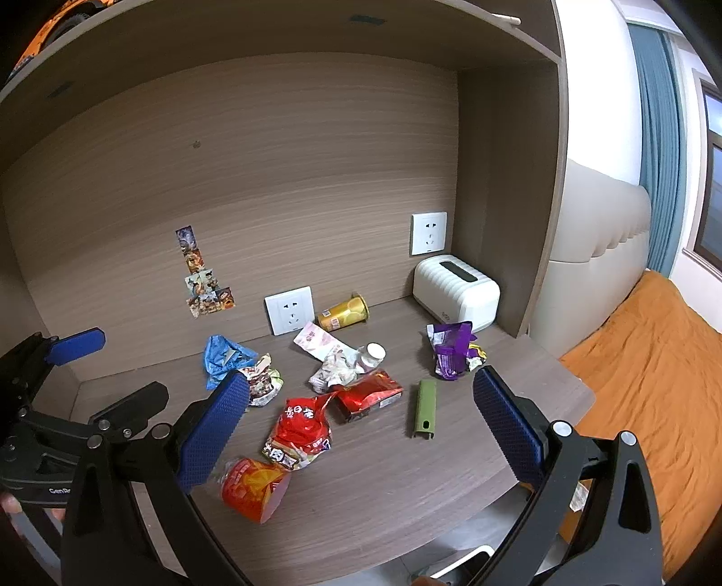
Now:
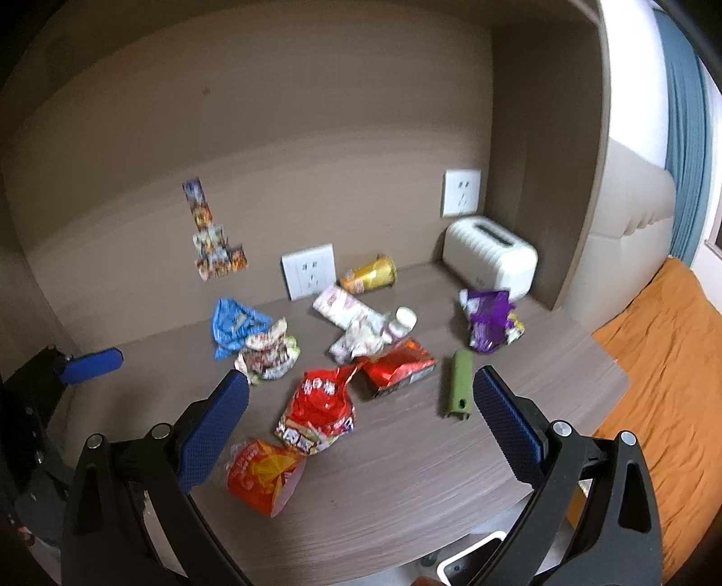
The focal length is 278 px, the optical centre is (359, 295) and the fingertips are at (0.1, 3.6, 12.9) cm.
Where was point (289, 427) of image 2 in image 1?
[274, 447]
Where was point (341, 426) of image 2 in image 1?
[319, 445]
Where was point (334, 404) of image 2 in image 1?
[313, 426]
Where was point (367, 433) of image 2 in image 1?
[342, 452]
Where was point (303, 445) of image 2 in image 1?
[287, 462]
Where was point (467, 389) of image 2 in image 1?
[431, 413]
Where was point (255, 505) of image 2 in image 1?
[246, 512]
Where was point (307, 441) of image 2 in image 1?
[291, 458]
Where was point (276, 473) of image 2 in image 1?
[265, 483]
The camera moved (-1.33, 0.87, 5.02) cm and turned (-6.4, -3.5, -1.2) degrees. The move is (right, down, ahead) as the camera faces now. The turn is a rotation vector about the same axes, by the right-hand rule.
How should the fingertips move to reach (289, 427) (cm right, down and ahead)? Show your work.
Match in image 1: (274, 447)
Lens distortion: too large to triangulate
Depth by eye ≈ 26.2 cm
Right of the camera ≈ -7.4 cm
Down from the camera ≈ 13.8 cm
From the fingertips = (right, down, depth) − fingertips = (-7.4, 13.8, 26.2) − (0.1, 3.6, 12.9) = (-7.5, 10.2, 13.3) cm
Between the fingers? no
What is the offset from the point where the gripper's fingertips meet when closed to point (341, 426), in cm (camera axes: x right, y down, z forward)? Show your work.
Match in image 1: (319, 445)
Lens distortion: too large to triangulate
Depth by eye ≈ 25.9 cm
Right of the camera ≈ -1.9 cm
Down from the camera ≈ 13.3 cm
From the fingertips = (right, down, depth) − fingertips = (-1.9, 13.3, 25.9) − (0.1, 3.6, 12.9) = (-2.0, 9.7, 13.0) cm
Between the fingers? no
